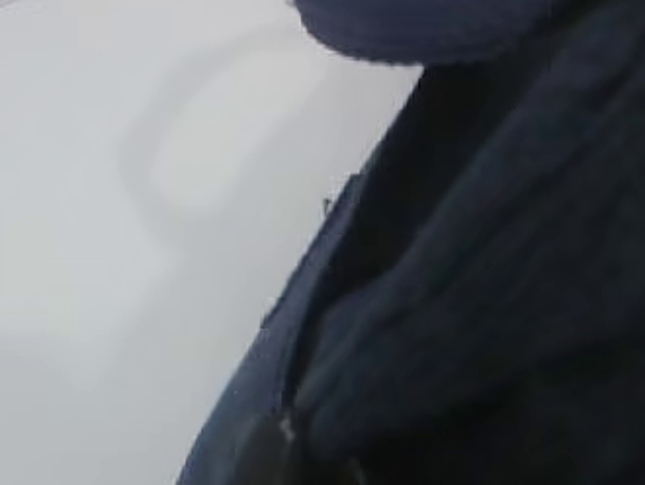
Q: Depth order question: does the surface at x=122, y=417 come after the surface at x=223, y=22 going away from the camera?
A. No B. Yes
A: A
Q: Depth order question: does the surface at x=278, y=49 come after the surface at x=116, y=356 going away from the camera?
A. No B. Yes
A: B
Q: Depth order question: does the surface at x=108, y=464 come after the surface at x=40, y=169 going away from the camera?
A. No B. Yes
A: A
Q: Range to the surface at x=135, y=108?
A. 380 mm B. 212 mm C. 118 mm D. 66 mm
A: A
